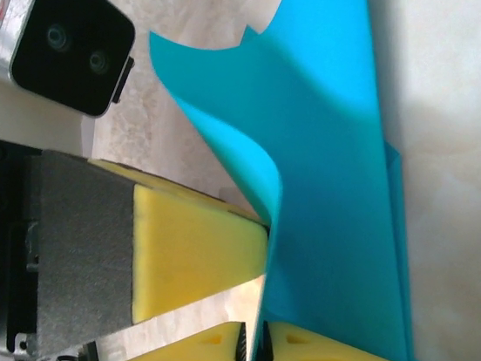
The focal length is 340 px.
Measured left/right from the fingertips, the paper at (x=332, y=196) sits 0.8 inches to the right.
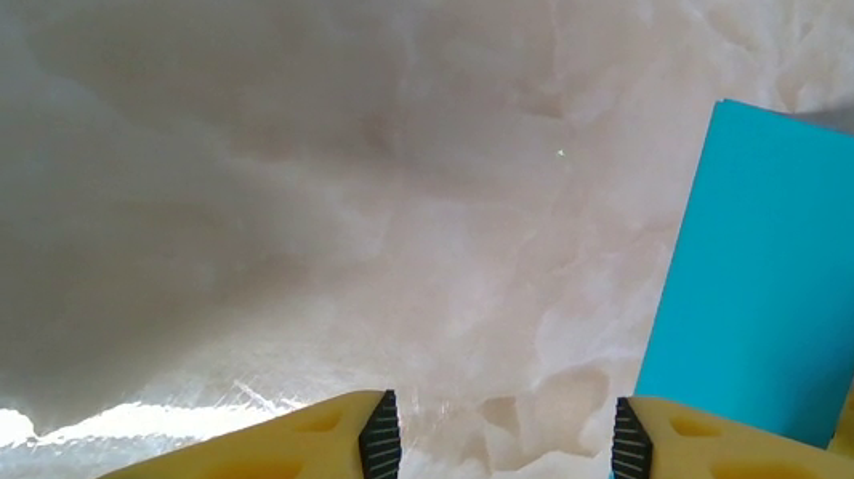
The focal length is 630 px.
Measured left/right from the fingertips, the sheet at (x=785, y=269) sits 3.4 inches to the right.
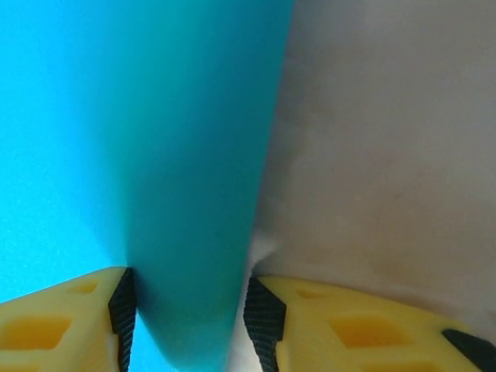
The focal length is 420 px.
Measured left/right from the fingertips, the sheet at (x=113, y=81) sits 0.7 inches to the left.
